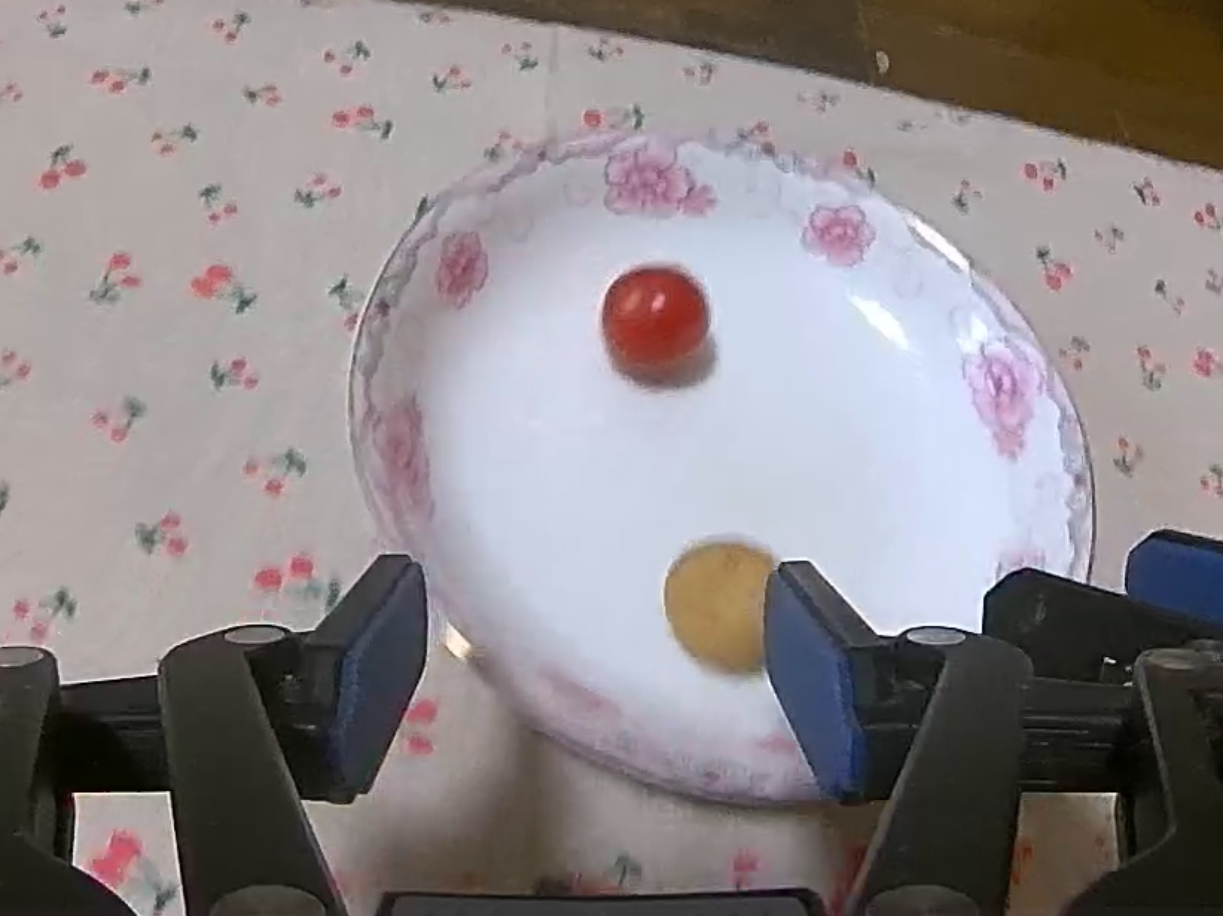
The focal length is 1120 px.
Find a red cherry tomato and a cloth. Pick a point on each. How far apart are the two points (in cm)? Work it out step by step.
Red cherry tomato: at (659, 314), depth ≈ 28.0 cm
Cloth: at (6, 362), depth ≈ 25.6 cm
Difference across the image ≈ 16.7 cm
Depth difference = 28.0 - 25.6 = 2.4 cm
Distance = √(difference across the image² + depth difference²) = √(16.7² + 2.4²) = 16.9 cm
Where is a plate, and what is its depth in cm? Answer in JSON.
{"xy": [874, 423], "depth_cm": 29.9}
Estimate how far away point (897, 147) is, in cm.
37.9
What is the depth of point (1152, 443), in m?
0.325
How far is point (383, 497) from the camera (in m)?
0.225
